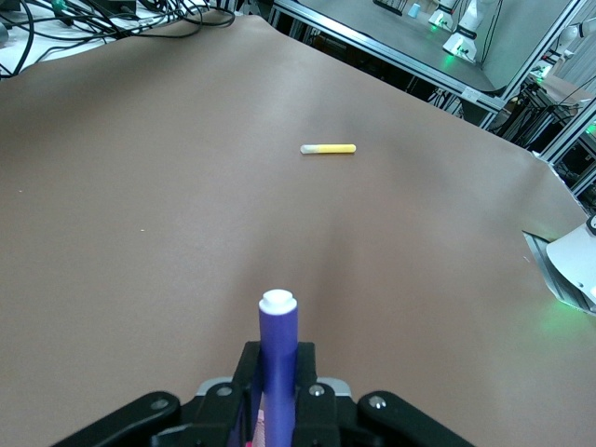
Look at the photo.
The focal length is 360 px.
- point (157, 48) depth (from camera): 30.7 inches.
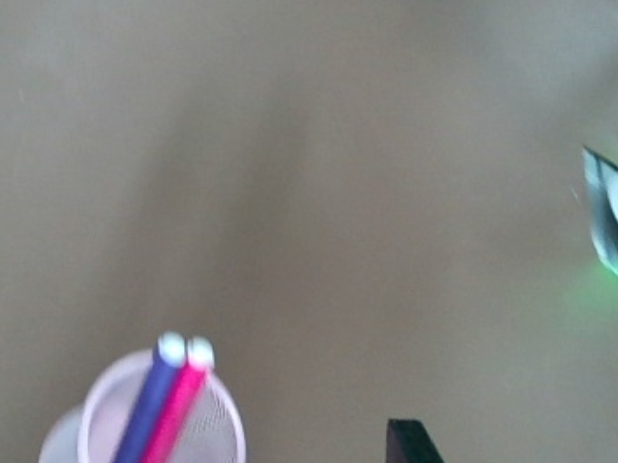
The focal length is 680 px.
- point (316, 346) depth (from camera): 21.6 inches.
